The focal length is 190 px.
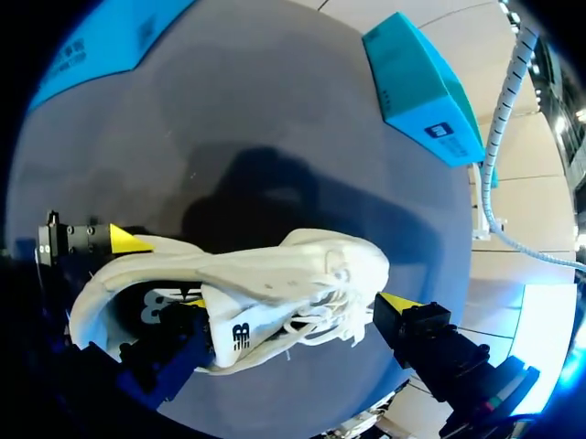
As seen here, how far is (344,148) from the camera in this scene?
0.814ft

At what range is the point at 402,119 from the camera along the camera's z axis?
0.278 meters

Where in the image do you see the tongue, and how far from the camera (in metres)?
(240, 334), 0.091 metres

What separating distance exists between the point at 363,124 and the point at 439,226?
321mm

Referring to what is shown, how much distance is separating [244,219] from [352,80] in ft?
1.007

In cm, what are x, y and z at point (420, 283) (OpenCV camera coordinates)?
(24.7, 12.7, 34.9)

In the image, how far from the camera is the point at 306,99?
22.0 centimetres

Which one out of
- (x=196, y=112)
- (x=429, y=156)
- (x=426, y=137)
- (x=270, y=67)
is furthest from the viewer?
(x=429, y=156)

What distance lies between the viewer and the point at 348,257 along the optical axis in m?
0.157

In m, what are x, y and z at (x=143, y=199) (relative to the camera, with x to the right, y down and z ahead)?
(-0.154, -0.024, 0.133)

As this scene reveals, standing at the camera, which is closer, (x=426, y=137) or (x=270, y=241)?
(x=270, y=241)

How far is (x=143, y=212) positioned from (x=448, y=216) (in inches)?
24.77

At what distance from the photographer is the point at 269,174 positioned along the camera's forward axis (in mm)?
197

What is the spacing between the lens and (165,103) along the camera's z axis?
0.135 meters

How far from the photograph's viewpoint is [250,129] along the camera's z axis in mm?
186

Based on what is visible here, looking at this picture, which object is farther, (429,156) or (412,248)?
(429,156)

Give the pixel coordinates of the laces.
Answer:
[320,320]

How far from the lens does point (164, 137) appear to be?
0.460ft

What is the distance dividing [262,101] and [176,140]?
4.30 inches
